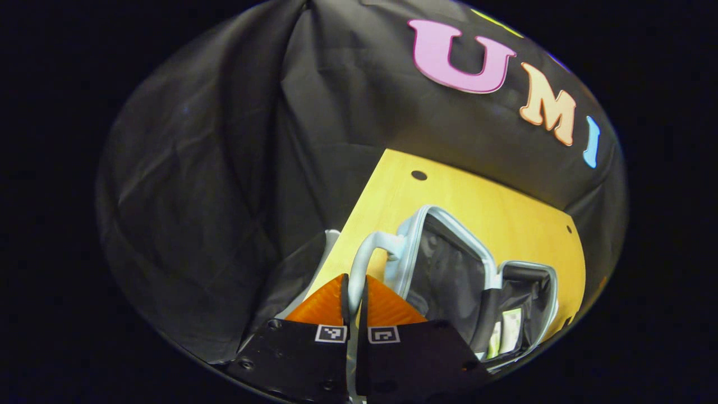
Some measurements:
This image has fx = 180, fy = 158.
Find the difference in distance from the camera, the wooden table @ (477, 202) versus the small light-blue suitcase @ (489, 264). Give it in inches. Answer in a sentence. -> Taking the small light-blue suitcase @ (489, 264) as the reference, the wooden table @ (477, 202) is farther away by 8.7 in.
farther from camera: the surface at (374, 307) or the surface at (409, 79)? Answer in a sentence. -> Between the surface at (374, 307) and the surface at (409, 79), the object deeper in the scene is the surface at (409, 79).
Is the surface at (258, 216) less than 10 in away from where the picture was taken? -> No.
Between the wooden table @ (477, 202) and the surface at (475, 209), how far is it? Give it in inches. Answer in a sentence. -> From the surface at (475, 209) to the wooden table @ (477, 202) it is 1.5 in.
What is the depth separation between the surface at (373, 329) and the surface at (272, 225), the farther of the two? Give it in inches. Answer in a sentence. -> The additional distance from the camera to the surface at (272, 225), beyond the surface at (373, 329), is 23.5 in.
The surface at (475, 209) closer than 32 in to the lens? -> Yes.
What's the z-distance of the surface at (260, 167) from the camera? Give it in inches. Answer in a sentence. -> Along the camera's viewing axis, the surface at (260, 167) is 20.1 in out.
